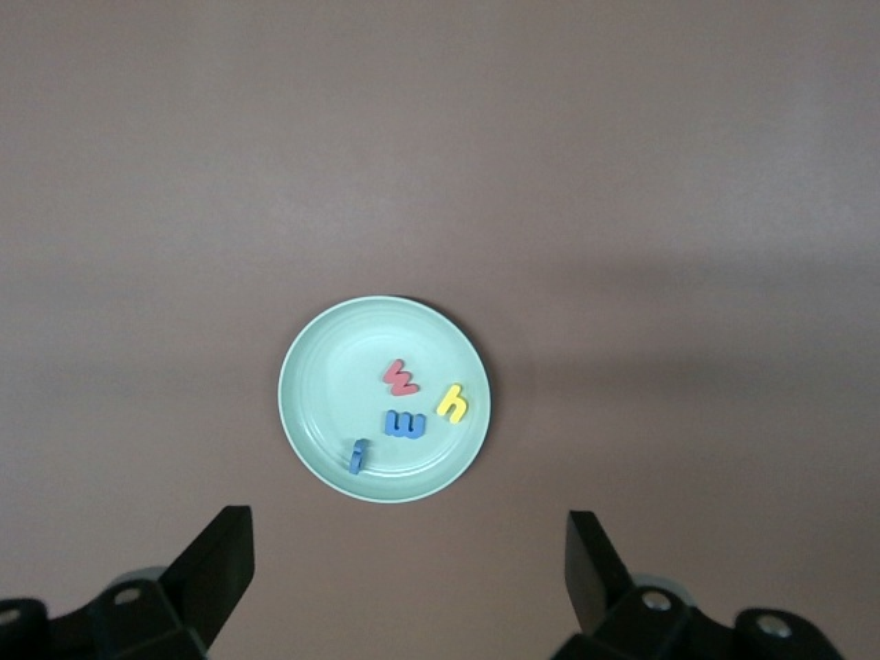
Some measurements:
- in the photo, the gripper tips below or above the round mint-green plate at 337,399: below
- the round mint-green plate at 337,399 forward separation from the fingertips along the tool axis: 35.4 cm
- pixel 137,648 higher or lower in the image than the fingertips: lower
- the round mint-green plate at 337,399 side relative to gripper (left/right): left
